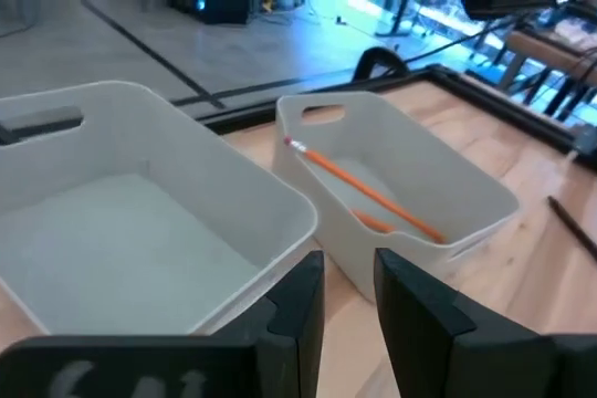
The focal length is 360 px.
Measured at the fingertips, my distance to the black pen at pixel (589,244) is 0.44 m.
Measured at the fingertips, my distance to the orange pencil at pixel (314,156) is 0.20 m.
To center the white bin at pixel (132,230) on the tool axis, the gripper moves 0.15 m to the left and 0.05 m down.
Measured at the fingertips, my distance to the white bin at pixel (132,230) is 0.21 m.
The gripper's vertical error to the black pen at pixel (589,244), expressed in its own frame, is 0.13 m down.
